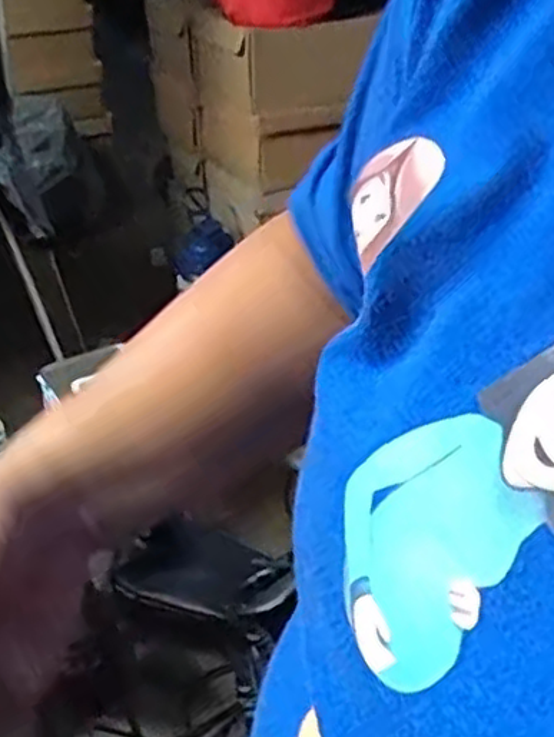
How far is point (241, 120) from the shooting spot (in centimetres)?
108.5

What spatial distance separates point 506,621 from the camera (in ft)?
0.514

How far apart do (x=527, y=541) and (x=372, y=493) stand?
0.132ft

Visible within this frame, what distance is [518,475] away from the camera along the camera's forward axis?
0.561 feet

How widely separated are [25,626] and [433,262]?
8.83 inches

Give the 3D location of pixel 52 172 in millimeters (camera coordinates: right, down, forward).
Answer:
(-435, -379, 1639)

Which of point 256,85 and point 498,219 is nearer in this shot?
point 498,219

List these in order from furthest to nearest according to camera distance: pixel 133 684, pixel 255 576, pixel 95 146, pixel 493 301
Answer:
pixel 95 146
pixel 133 684
pixel 255 576
pixel 493 301

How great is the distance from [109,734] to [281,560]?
273mm

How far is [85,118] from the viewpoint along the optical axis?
1.808 meters

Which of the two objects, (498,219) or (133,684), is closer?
(498,219)

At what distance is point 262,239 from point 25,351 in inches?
51.04

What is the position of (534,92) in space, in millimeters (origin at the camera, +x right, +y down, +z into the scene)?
(60, -65, 197)

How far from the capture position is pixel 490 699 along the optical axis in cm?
15.3

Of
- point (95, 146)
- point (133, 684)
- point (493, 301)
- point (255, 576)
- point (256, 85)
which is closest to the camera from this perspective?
point (493, 301)

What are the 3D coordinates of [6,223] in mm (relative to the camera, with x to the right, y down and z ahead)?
(-333, -178, 1043)

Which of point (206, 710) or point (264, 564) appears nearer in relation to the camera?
point (264, 564)

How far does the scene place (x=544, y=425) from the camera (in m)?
0.174

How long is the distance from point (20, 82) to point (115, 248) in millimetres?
385

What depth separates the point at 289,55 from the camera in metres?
1.044

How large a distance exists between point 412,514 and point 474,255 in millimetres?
66

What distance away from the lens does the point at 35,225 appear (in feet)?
3.449

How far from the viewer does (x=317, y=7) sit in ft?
3.404
